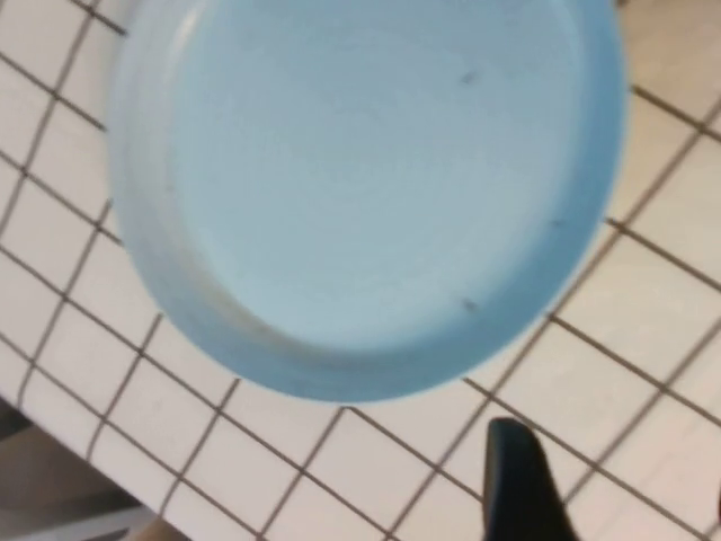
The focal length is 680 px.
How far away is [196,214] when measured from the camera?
12.64 inches

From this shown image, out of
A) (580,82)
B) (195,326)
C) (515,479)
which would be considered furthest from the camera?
(195,326)

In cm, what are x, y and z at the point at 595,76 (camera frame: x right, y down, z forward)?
(8.6, -7.2, 24.3)

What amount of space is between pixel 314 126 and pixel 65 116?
0.134 m

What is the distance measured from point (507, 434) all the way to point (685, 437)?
20.5 centimetres

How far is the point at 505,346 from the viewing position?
0.279m

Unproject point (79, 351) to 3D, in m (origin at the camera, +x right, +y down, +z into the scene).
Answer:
(-0.146, 0.039, 0.369)

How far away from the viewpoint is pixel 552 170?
0.849 ft

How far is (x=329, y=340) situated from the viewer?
0.314 metres

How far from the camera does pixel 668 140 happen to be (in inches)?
9.83

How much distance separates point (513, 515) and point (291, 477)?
27.7 cm

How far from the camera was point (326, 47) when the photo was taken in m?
0.283

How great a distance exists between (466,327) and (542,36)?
4.61 inches

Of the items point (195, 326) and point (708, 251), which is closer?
point (708, 251)

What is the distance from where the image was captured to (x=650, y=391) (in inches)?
10.80

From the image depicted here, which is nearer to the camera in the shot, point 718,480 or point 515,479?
point 515,479

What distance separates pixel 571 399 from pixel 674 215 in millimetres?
85

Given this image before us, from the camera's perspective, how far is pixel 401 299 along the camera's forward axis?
296 mm

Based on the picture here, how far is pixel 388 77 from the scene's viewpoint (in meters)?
0.277

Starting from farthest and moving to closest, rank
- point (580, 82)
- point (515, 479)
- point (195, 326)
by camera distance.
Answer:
1. point (195, 326)
2. point (580, 82)
3. point (515, 479)

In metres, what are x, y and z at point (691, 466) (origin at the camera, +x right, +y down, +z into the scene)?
(0.137, 0.076, 0.277)

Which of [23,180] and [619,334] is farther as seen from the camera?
[23,180]

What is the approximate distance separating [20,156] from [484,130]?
23.9 centimetres
